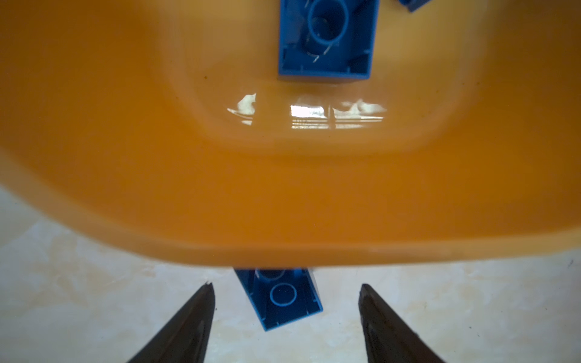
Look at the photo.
- pixel (390, 296) vs the blue brick located at (283, 309) nearer camera: the blue brick located at (283, 309)
- distance from the blue brick located at (283, 309) to pixel (159, 45): 124 mm
- pixel (113, 272) depth: 115 mm
- 3D distance between pixel (527, 261) and pixel (428, 112): 127 mm
- measured distance pixel (218, 79) to pixel (394, 260): 89 mm
- lens-to-pixel (159, 45) distance: 80 mm
